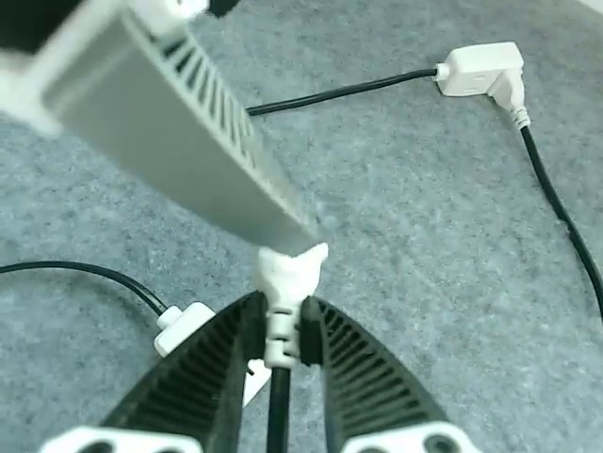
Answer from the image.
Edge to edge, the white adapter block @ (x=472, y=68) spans 3.1 cm.
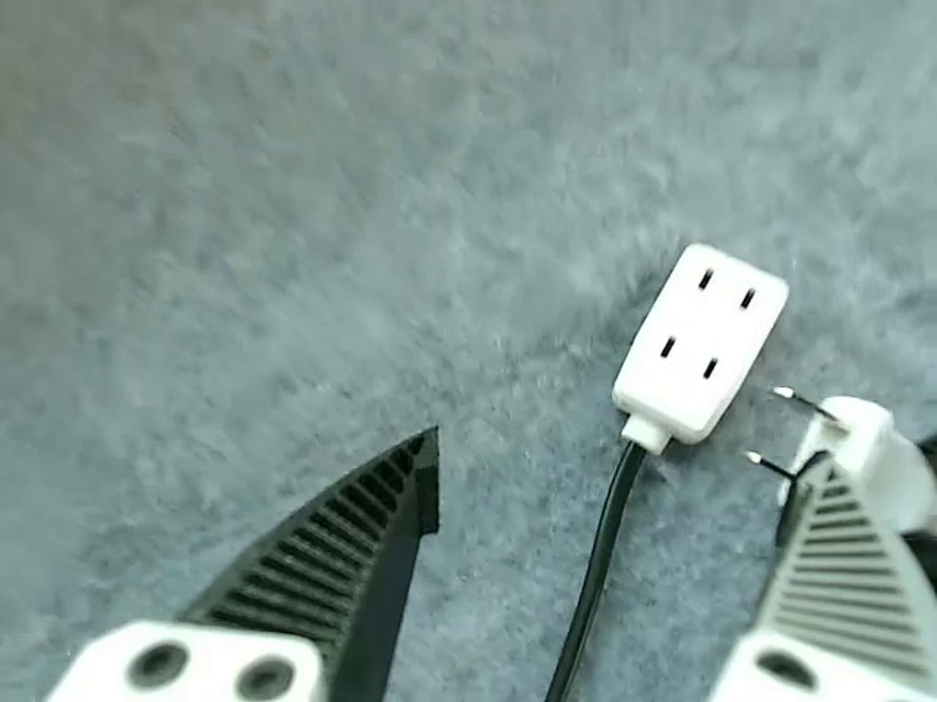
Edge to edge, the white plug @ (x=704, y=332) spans 2.9 cm.
